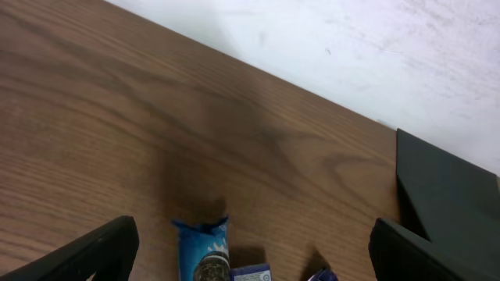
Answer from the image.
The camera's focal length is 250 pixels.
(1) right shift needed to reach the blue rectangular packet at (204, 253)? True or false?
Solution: false
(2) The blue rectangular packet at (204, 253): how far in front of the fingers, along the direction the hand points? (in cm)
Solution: approximately 7.3 centimetres
